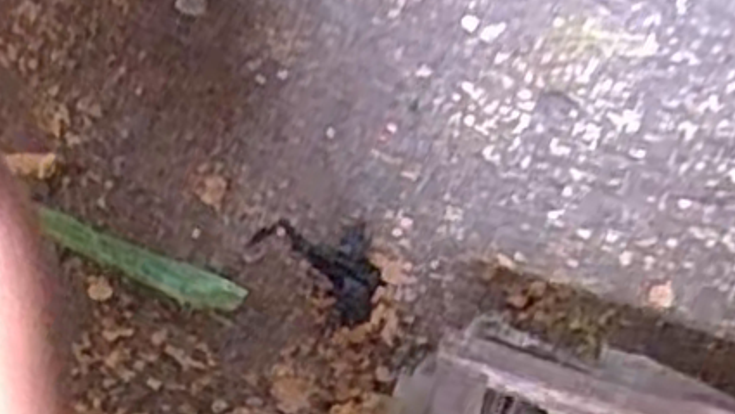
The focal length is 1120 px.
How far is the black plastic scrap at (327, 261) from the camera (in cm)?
79.9
